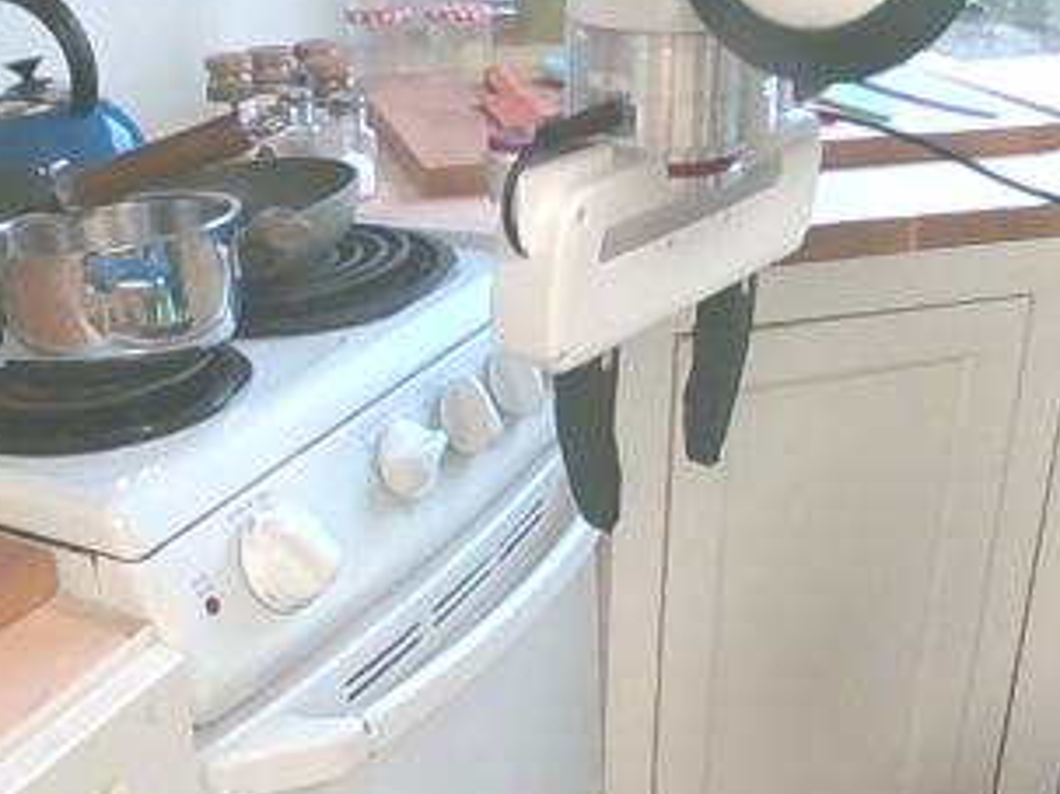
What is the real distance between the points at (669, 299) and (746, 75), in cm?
17.0
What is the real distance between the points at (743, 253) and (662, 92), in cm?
12.2
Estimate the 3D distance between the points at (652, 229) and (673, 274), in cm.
2.8
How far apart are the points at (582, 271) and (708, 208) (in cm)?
9.1
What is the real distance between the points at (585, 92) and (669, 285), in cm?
9.7
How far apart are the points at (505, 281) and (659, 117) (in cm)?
9.2
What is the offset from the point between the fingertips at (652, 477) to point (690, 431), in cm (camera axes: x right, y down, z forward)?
2.5, -2.2, 2.5
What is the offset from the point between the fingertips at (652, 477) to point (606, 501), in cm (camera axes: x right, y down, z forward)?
-2.9, 0.8, -4.2
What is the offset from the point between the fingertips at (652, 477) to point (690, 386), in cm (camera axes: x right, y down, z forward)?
2.2, -4.5, 1.4
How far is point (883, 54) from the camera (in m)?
0.437
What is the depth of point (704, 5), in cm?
46.0
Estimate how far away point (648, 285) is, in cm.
60.7
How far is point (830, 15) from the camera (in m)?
0.433
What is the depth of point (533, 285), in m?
0.566
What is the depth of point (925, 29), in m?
0.432
